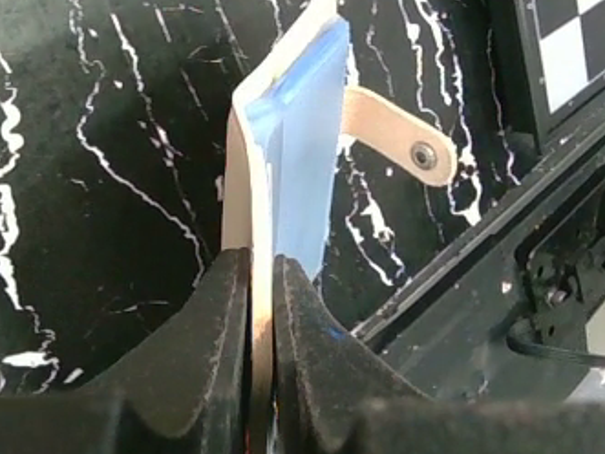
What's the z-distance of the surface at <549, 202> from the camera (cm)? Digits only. 39.5
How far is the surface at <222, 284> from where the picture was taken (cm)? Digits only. 12.0
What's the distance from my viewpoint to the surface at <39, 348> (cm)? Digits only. 21.4
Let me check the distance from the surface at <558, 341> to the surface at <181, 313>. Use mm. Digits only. 354
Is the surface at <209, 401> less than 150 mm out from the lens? yes
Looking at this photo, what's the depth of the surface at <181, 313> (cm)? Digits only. 10.5
